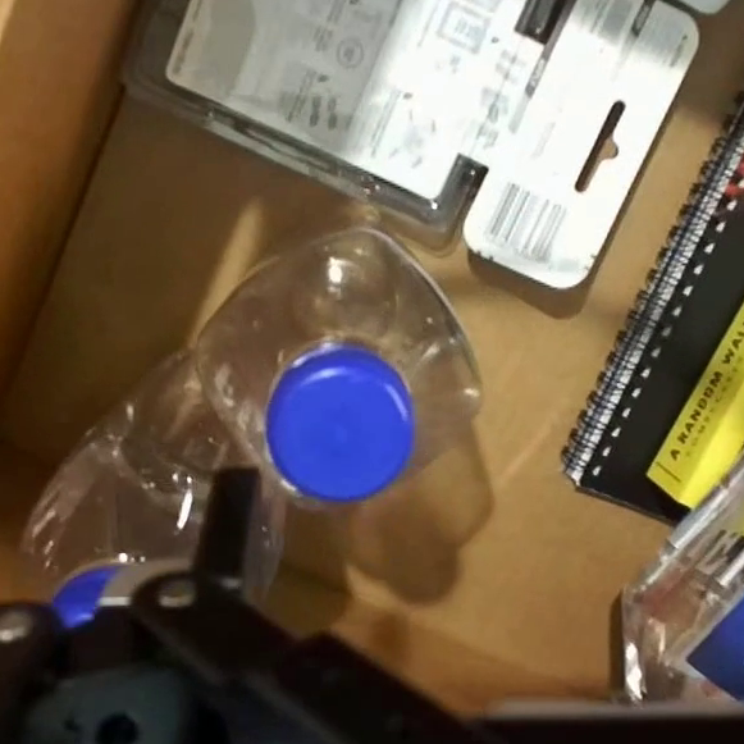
What's the minimum gripper opening that fits around the blue cap at (x=341, y=421)? No need to be exact.
Answer: roughly 3 cm
How distant is the white card at (x=341, y=68) from the blue cap at (x=341, y=421)? No need to be exact.
Answer: roughly 18 cm
Depth of the blue cap at (x=341, y=421) from the viewer? No need to be exact.
Answer: roughly 19 cm
Where along the depth axis is the spiral notebook at (x=648, y=337), counting from the camera? No need to be exact.
Answer: roughly 36 cm
